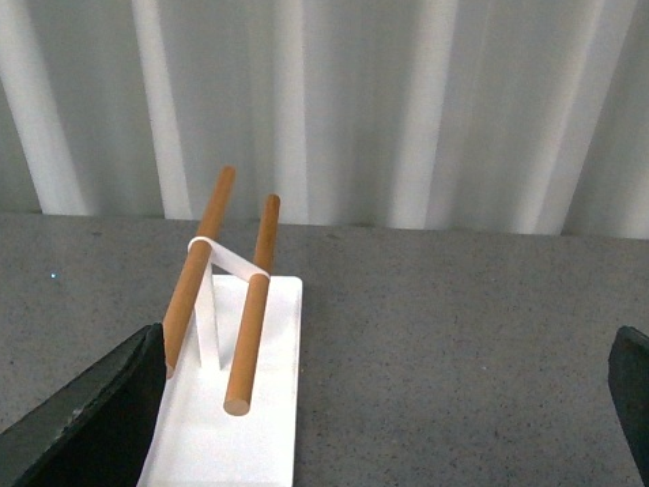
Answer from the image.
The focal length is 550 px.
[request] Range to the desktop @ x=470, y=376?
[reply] The depth is 0.480m.
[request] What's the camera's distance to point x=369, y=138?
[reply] It's 0.649m away.
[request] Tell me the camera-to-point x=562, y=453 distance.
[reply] The camera is 0.416m from point x=562, y=453.
